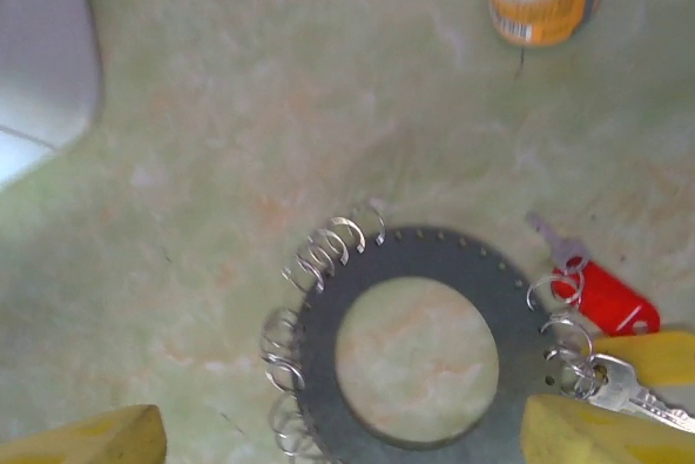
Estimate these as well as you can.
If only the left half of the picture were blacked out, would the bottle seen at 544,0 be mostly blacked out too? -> No.
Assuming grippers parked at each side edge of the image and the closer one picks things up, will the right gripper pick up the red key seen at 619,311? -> Yes.
